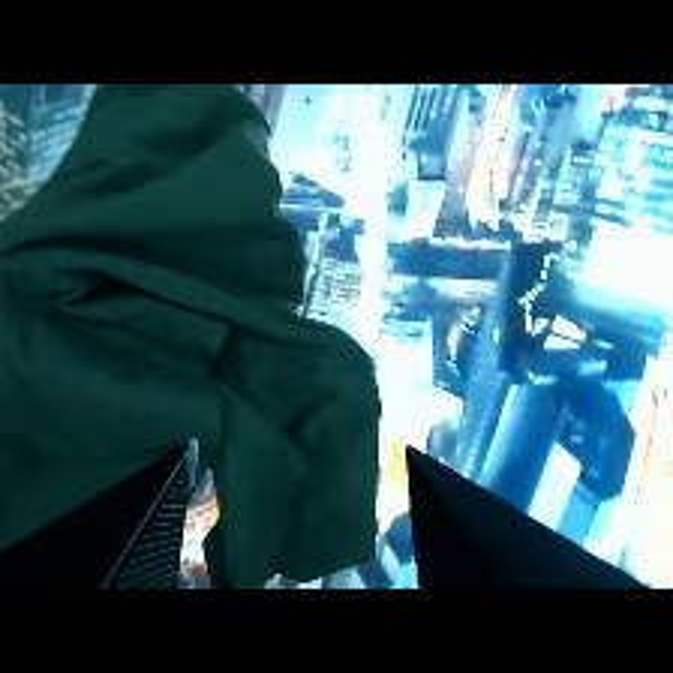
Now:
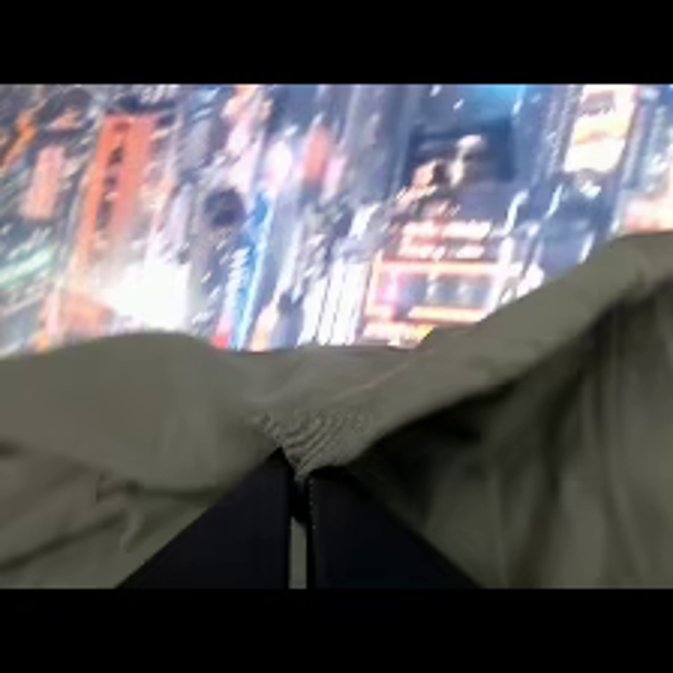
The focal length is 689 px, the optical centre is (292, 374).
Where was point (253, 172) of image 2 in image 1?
out of view
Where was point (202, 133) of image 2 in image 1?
out of view
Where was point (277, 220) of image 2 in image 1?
out of view
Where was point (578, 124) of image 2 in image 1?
out of view
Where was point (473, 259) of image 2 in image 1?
out of view
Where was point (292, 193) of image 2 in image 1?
out of view
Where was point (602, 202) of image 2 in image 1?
out of view
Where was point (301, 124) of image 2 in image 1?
out of view
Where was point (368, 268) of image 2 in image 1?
out of view
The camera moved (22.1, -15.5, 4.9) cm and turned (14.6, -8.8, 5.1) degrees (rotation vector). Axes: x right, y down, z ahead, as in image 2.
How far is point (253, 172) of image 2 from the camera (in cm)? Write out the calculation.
In image 1: out of view, so can't triangulate
Depth ~ 41.3 cm
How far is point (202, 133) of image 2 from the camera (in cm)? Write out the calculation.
In image 1: out of view, so can't triangulate
Depth ~ 44.5 cm
